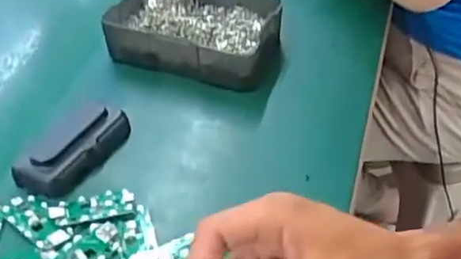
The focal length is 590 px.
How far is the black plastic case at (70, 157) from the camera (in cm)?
50.6
